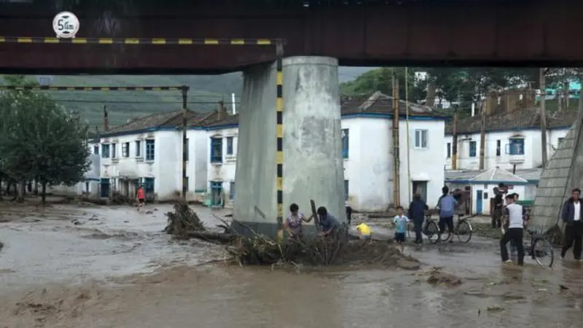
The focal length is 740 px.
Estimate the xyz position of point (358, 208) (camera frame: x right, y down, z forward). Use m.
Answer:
(4.08, 2.67, 44.47)

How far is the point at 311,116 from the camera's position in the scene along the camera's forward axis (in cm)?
1752

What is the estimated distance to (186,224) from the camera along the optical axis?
24641mm

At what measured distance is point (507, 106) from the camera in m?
59.2

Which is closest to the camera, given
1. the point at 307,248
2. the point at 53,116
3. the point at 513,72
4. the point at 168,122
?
the point at 307,248

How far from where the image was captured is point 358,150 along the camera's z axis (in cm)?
4475

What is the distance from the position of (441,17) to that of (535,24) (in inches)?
91.2

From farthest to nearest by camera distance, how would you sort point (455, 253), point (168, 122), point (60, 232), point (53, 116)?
point (168, 122) → point (53, 116) → point (60, 232) → point (455, 253)

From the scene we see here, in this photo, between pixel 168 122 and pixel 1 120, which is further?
pixel 168 122

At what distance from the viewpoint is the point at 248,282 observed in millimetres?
13367

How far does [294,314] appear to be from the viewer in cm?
1032

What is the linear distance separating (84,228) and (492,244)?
16.4 m

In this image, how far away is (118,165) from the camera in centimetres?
7006

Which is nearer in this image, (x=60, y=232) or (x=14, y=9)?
(x=14, y=9)

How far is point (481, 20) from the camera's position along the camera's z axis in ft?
59.7

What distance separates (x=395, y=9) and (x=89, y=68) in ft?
25.0

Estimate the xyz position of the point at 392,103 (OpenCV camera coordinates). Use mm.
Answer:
(6572, -3962, 47875)

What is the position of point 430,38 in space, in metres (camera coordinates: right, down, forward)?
(3.43, -3.11, 18.17)

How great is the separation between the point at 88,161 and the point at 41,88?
3372 centimetres

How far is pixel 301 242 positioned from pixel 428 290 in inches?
144

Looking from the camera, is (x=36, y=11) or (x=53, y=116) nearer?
(x=36, y=11)

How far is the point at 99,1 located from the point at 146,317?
9936 mm

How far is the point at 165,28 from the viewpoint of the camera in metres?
18.0
